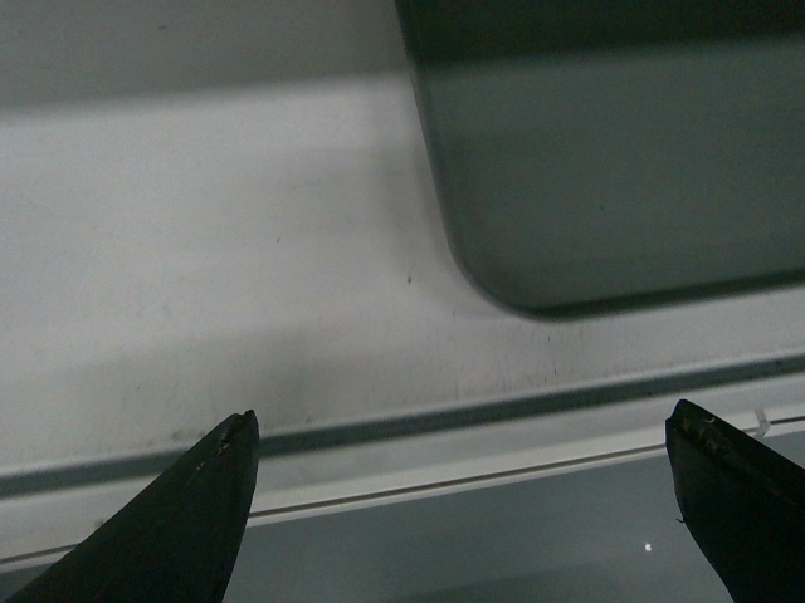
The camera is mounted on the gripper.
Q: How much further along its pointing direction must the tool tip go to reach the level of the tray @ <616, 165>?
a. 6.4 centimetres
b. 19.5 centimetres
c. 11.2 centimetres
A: c. 11.2 centimetres
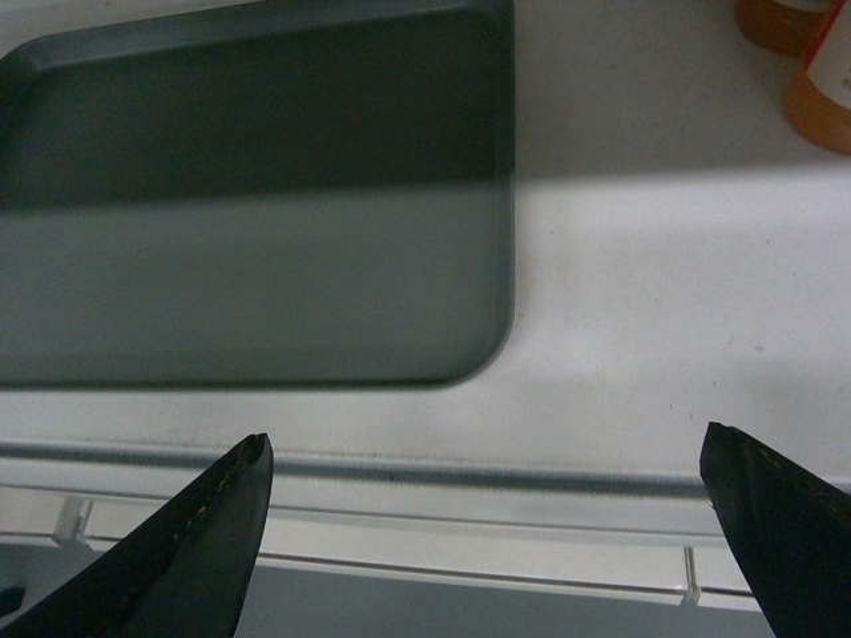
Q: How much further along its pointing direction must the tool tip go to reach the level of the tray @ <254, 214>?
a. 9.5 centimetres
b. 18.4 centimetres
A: b. 18.4 centimetres
